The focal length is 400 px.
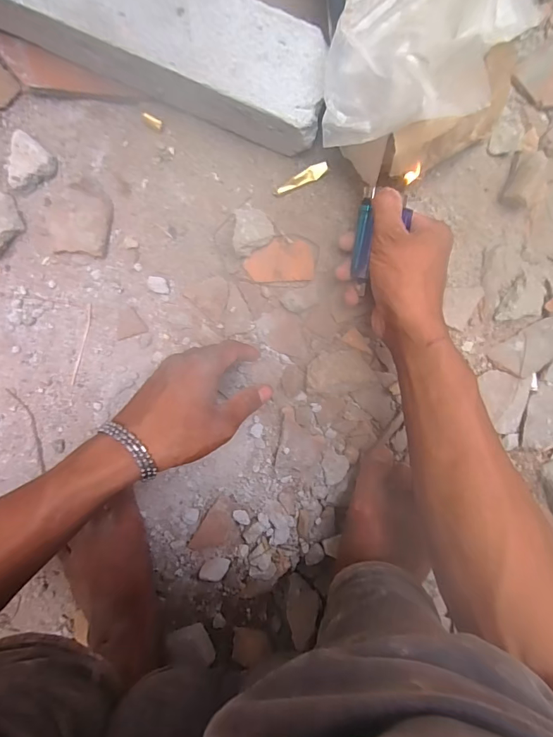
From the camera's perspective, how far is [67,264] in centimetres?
41.7

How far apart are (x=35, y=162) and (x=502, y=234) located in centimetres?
47.4

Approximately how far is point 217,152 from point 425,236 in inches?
8.95

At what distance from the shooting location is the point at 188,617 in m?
0.475

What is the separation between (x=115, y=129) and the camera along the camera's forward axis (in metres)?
0.399

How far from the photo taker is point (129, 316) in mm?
429

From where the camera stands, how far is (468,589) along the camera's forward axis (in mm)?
279

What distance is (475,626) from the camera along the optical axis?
276mm

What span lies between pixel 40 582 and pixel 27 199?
42.5cm

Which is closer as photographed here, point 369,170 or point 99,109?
point 369,170

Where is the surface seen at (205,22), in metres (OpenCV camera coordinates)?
(-0.056, -0.275, 0.316)

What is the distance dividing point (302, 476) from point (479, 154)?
38.2cm

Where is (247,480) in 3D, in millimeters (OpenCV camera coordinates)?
(-33, 128, 457)

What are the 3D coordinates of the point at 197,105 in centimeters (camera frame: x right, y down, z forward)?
(-7.3, -24.3, 36.8)

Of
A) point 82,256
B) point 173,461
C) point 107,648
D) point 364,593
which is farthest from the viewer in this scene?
point 82,256

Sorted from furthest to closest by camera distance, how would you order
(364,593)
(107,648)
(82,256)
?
(82,256), (107,648), (364,593)

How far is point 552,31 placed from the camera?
38.4cm

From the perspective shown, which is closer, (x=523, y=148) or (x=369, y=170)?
(x=369, y=170)

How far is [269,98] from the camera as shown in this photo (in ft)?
1.065

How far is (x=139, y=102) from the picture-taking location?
0.394 metres

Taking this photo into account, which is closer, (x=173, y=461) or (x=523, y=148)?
(x=173, y=461)

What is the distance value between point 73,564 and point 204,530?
141 millimetres

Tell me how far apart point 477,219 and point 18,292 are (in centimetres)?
48.3
